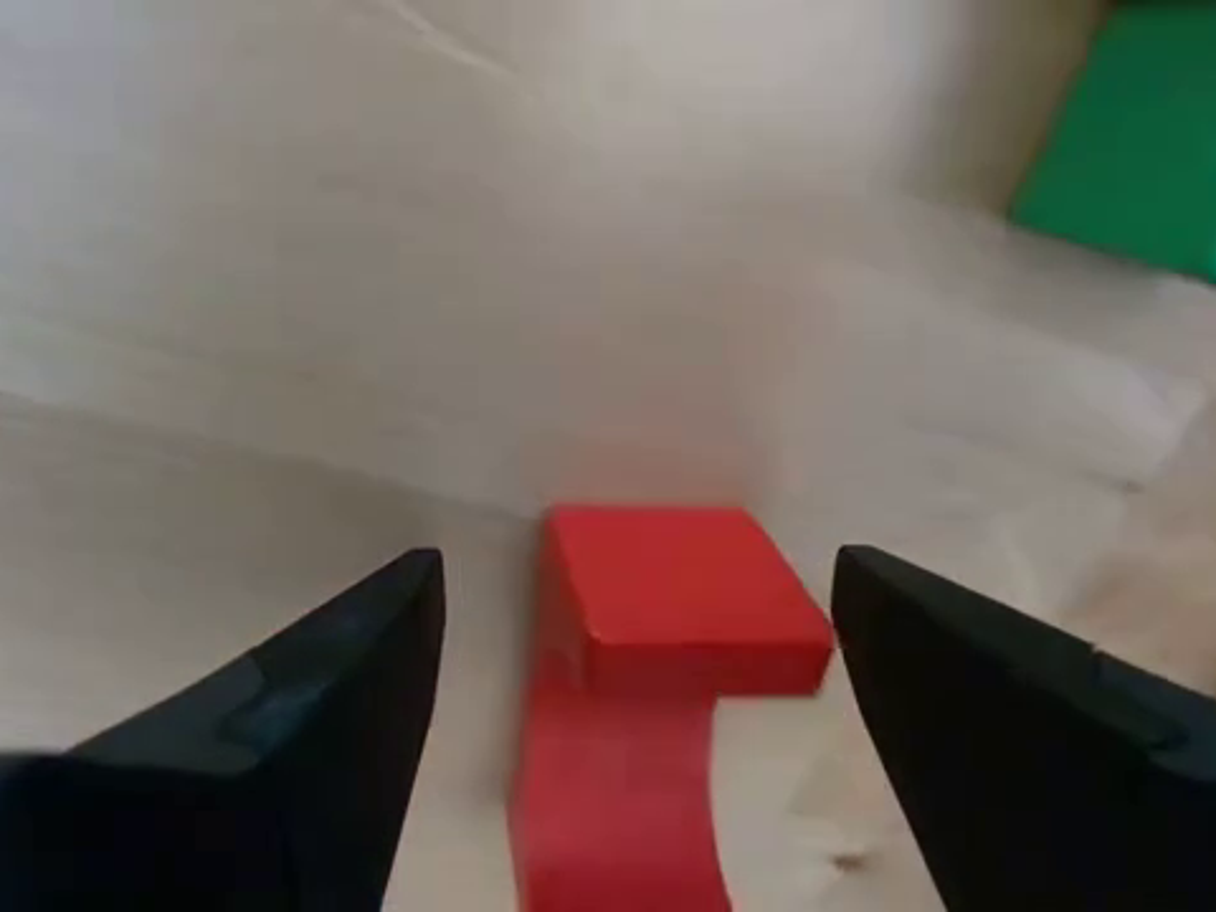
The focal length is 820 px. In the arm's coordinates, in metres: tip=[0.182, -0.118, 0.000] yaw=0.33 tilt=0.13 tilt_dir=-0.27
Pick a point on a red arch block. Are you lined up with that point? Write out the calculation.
Red arch block: pixel (665, 632)
Going straight down, the gripper lands at: (639, 596)
Error right in the picture ≈ -0.001 m
Error up in the picture ≈ 0.004 m
Picture right, in the arm's axes = (cos(yaw), sin(yaw)) = (cos(0.33), sin(0.33)) = (0.946, 0.324)
Picture up, in the arm's axes = (-sin(yaw), cos(yaw)) = (-0.324, 0.946)
Move = error right × picture right + error up × picture up = -0.001 × (0.946, 0.324) + 0.004 × (-0.324, 0.946) = (-0.002, 0.003) m
Goal = tip + move = (0.182, -0.118) + (-0.002, 0.003) = (0.180, -0.115) m
Distance to move = √((-0.002)² + 0.003²) = 0.004 m
Lined up (within 0.02 m)? 0.004 < 0.02, so yes
